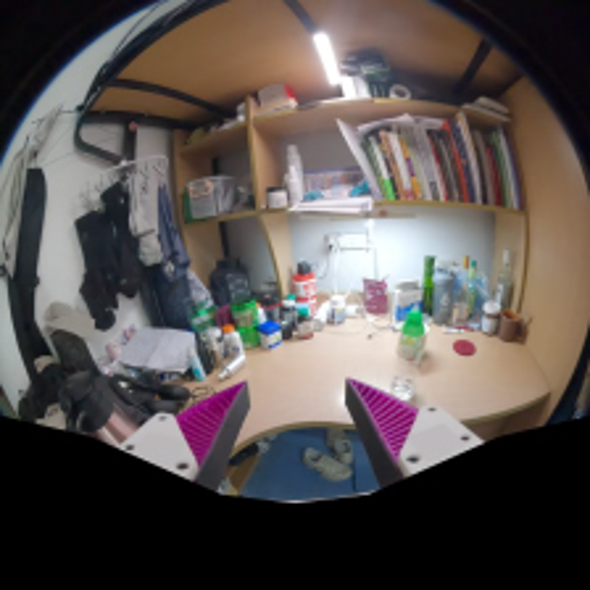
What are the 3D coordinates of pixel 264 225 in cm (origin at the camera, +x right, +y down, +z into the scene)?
(-10.6, -23.9, 77.4)

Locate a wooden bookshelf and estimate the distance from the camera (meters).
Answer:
[396,204], 0.609 meters

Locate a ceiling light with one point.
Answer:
[327,53]

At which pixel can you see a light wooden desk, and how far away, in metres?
(317, 375), 0.631 metres

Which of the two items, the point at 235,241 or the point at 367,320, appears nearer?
the point at 367,320

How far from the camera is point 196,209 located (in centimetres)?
79.1

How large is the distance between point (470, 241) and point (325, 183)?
2.456 feet

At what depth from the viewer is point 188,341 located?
639 millimetres

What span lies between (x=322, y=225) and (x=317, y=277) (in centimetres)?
26.7

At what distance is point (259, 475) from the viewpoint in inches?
36.45

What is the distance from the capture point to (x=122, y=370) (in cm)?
57.6

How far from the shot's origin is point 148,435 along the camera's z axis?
7.0 centimetres

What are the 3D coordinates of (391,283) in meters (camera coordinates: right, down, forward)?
(0.469, -0.052, 1.061)

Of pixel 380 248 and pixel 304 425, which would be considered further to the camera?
pixel 380 248

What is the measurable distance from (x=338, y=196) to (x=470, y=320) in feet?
2.322

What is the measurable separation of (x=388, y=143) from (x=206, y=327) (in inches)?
34.74

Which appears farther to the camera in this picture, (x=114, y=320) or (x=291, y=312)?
(x=291, y=312)

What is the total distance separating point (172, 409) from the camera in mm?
452

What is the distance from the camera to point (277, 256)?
88.9 cm

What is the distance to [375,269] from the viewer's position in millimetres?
1061

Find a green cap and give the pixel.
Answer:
(412, 322)
